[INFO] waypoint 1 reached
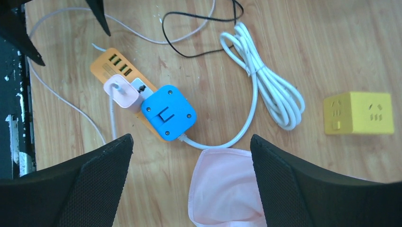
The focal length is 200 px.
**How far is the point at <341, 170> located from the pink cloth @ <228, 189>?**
The segment joining the point at <341, 170> and the pink cloth @ <228, 189> has a length of 18.6 cm.

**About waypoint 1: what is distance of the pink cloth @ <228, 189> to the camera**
The estimated depth of the pink cloth @ <228, 189> from the camera is 30.3 cm.

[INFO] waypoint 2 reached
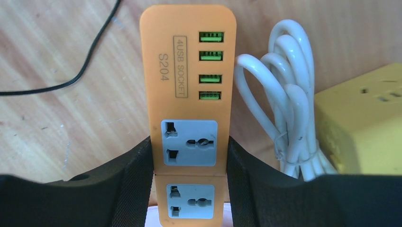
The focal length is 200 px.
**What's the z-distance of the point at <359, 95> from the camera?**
The point at <359, 95> appears at a camera distance of 12.7 cm.

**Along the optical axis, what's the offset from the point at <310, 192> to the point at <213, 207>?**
Depth-wise, the point at <213, 207> exceeds the point at <310, 192> by 10.2 cm.

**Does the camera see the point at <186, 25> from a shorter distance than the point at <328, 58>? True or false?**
true

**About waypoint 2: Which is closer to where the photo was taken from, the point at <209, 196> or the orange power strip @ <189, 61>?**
Comparing the point at <209, 196> with the orange power strip @ <189, 61>, the nearer to the camera is the orange power strip @ <189, 61>.

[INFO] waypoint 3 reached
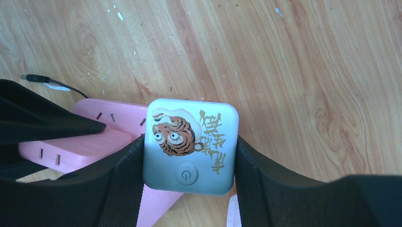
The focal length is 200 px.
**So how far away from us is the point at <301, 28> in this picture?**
Seen from the camera, the point at <301, 28> lies at a depth of 18.3 cm.

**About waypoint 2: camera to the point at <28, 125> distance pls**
From where the picture was taken, the point at <28, 125> is about 18.1 cm away.

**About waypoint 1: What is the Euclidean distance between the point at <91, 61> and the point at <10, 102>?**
The Euclidean distance from the point at <91, 61> to the point at <10, 102> measures 13.1 cm.

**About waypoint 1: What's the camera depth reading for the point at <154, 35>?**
The distance from the camera to the point at <154, 35> comes out to 33.3 cm.

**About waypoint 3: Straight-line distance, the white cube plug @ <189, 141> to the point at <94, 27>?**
Between the white cube plug @ <189, 141> and the point at <94, 27>, the distance is 16.9 cm.

